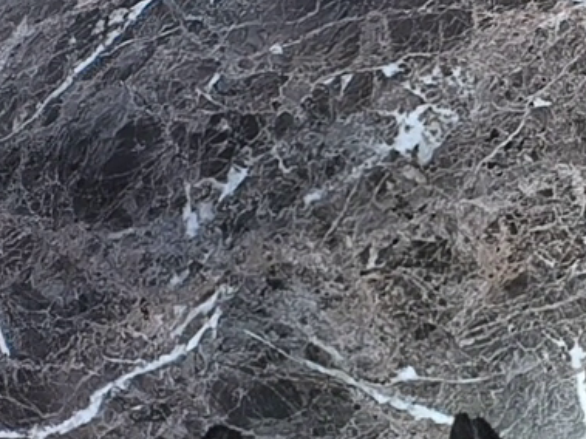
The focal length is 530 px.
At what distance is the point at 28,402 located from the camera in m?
0.277

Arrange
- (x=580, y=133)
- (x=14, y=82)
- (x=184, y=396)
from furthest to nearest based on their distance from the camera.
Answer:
(x=14, y=82)
(x=184, y=396)
(x=580, y=133)

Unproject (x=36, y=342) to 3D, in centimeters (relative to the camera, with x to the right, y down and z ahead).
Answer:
(-14.9, 7.3, 28.0)

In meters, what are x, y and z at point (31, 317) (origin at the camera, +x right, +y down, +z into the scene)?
(-0.152, 0.059, 0.283)

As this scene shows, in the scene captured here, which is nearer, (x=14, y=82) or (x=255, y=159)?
(x=255, y=159)

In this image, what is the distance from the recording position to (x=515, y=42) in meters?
0.237

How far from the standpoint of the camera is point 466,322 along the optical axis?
0.747 ft

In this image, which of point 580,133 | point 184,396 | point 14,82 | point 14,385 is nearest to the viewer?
point 580,133

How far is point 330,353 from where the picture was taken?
24.1 centimetres

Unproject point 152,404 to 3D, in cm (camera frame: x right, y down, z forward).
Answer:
(-7.3, 9.6, 25.8)

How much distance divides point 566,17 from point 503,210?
0.353 feet

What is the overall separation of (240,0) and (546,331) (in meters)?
0.232

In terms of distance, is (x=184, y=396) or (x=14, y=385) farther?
(x=14, y=385)

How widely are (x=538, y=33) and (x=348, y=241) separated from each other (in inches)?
5.58

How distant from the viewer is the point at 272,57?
0.873 ft

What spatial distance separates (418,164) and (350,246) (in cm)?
5.0

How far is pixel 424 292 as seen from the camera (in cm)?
23.4

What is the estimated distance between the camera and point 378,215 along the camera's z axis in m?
0.243

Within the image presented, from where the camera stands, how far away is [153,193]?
0.272 metres

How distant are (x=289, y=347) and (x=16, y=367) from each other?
170 mm

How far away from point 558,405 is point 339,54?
0.201 m

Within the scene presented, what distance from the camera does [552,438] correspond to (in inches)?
8.29

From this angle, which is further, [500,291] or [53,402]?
[53,402]
